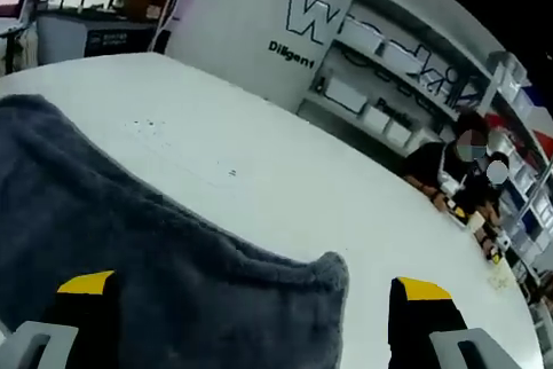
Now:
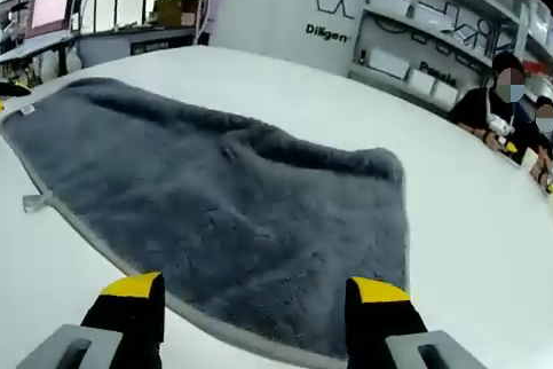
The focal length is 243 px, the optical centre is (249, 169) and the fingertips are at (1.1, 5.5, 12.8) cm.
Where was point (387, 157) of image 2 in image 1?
[334, 268]
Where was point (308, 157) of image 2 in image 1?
[253, 278]
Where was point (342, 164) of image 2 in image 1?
[287, 283]
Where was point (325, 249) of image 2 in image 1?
out of view
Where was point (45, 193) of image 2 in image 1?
out of view
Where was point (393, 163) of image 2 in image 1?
[339, 273]
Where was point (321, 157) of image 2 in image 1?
[266, 277]
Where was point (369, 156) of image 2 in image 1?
[316, 271]
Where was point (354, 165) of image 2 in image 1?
[299, 282]
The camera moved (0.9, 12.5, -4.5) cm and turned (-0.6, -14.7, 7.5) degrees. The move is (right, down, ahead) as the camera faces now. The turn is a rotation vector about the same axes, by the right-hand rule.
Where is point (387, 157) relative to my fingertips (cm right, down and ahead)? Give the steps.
Match in image 1: (334, 268)
Lens distortion: too large to triangulate
Depth by eye ≈ 29.4 cm
Right of the camera ≈ 18.9 cm
Down from the camera ≈ -1.6 cm
From the fingertips = (right, down, depth) - fingertips = (18.9, -1.6, 29.4) - (1.1, 5.5, 12.8) = (17.8, -7.1, 16.6) cm
Would the fingertips close on that exact spot? no
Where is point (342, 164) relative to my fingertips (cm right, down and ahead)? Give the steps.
Match in image 1: (287, 283)
Lens distortion: too large to triangulate
Depth by eye ≈ 28.4 cm
Right of the camera ≈ 11.5 cm
Down from the camera ≈ -0.6 cm
From the fingertips = (right, down, depth) - fingertips = (11.5, -0.6, 28.4) - (1.1, 5.5, 12.8) = (10.4, -6.1, 15.6) cm
Would the fingertips close on that exact spot? no
